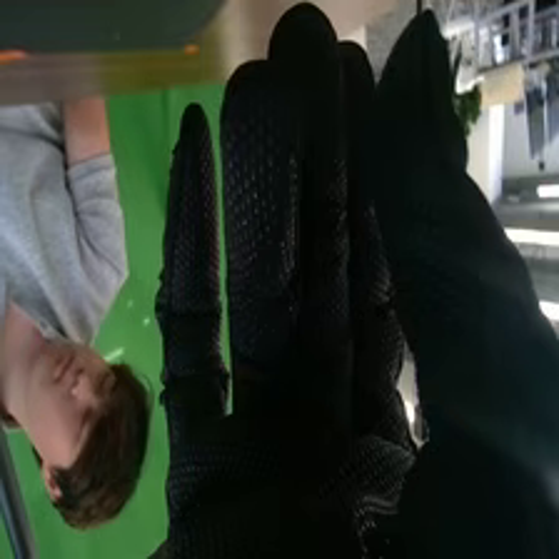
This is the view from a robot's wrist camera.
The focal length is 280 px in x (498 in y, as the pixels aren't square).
Relative to the camera, is point column 140, row 48 farther off than point column 78, row 278? Answer yes or no.
=> no
Report the depth value at point column 38, row 118. Measure in cm. Number only.
=> 61.2
For this image, determine the depth of point column 68, row 240. Measure in cm. Number only.
=> 63.3
